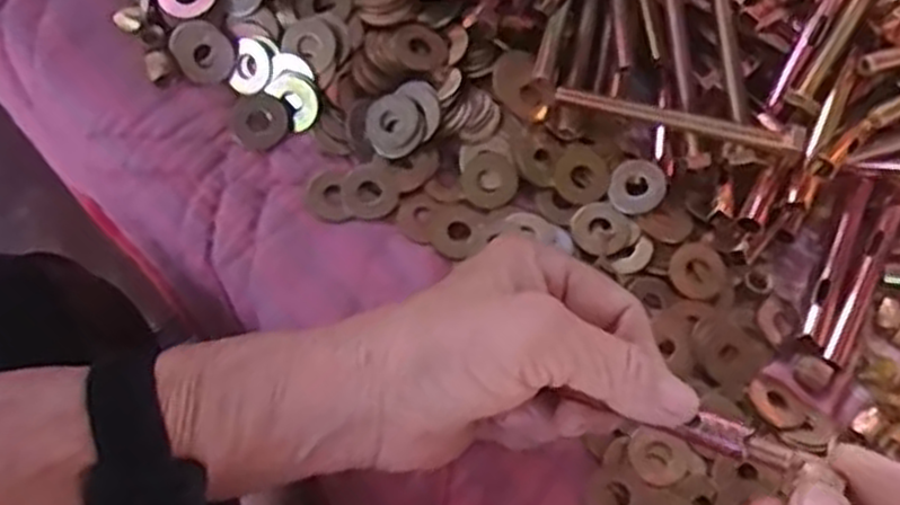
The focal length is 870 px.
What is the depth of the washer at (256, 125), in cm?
38.3
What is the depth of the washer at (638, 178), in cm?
38.6
